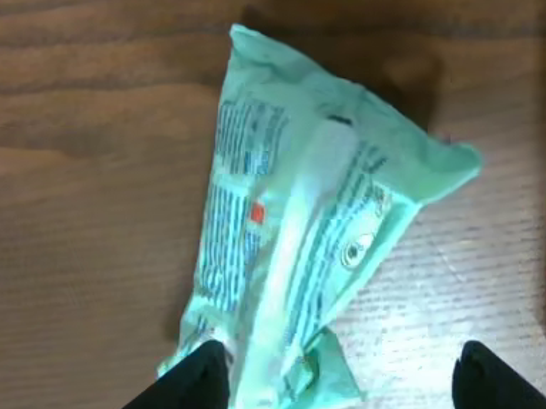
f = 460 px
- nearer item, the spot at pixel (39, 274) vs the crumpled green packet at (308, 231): the crumpled green packet at (308, 231)
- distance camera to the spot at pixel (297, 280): 12.4 cm
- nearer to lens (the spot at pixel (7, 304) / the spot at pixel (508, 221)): the spot at pixel (508, 221)
